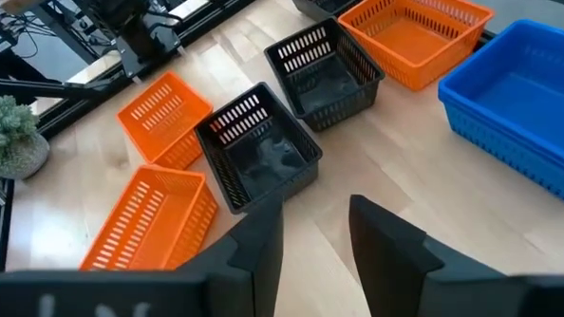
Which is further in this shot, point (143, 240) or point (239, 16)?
point (239, 16)

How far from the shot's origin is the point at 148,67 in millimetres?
670

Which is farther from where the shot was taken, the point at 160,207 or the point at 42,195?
the point at 42,195

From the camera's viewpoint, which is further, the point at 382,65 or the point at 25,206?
the point at 25,206

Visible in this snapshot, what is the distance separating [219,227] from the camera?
0.379 m

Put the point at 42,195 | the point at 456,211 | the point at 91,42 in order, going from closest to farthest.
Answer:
1. the point at 456,211
2. the point at 42,195
3. the point at 91,42

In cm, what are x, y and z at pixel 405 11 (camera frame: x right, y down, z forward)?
(18.2, -21.5, 44.6)

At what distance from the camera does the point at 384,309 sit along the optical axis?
0.252 feet

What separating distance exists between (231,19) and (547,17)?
55.7cm

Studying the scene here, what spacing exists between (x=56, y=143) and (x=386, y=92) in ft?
2.199

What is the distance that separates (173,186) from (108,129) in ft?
1.007

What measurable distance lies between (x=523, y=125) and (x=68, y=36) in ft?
10.277

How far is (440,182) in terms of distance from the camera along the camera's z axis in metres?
0.311

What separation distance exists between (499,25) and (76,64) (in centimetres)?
313.5

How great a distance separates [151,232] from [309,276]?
22.4cm

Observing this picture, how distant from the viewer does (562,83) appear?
306 millimetres

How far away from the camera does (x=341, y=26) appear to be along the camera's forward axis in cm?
41.2

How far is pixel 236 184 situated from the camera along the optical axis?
0.382 meters

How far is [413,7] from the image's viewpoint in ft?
1.392

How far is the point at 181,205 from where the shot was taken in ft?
1.355

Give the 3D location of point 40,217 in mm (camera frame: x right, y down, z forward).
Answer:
(-415, 102, 533)

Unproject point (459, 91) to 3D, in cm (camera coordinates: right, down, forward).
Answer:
(18.2, -6.9, 30.9)

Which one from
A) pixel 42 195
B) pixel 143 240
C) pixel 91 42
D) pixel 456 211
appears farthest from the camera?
pixel 91 42
